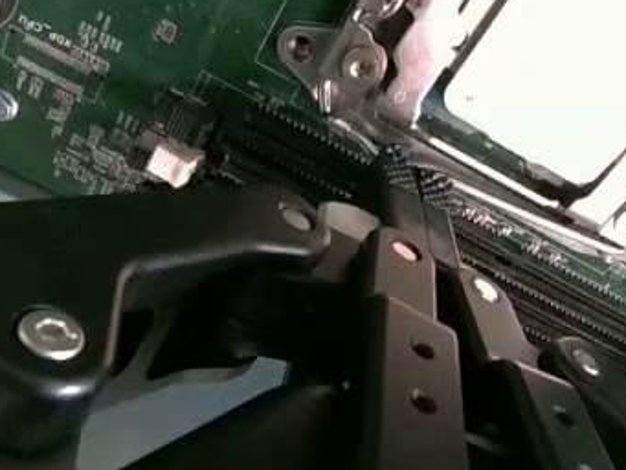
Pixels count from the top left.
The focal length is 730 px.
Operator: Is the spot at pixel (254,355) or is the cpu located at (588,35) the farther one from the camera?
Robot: cpu located at (588,35)
